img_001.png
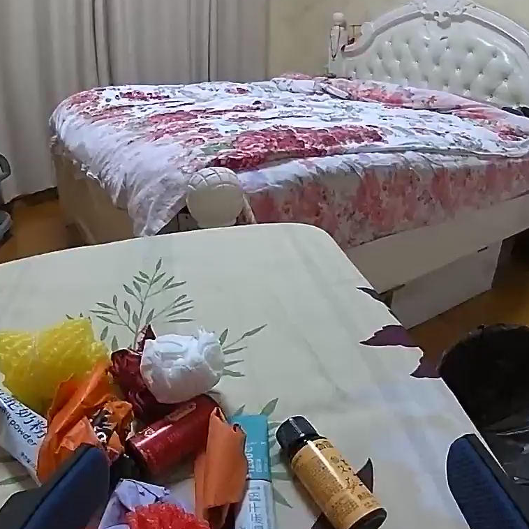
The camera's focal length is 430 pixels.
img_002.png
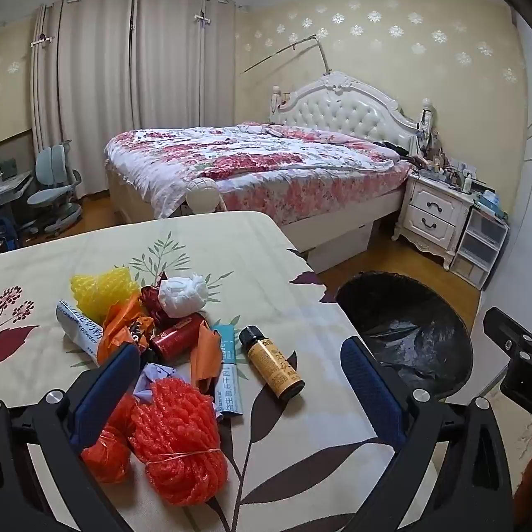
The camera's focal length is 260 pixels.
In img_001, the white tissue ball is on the left.
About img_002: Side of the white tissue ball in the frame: left.
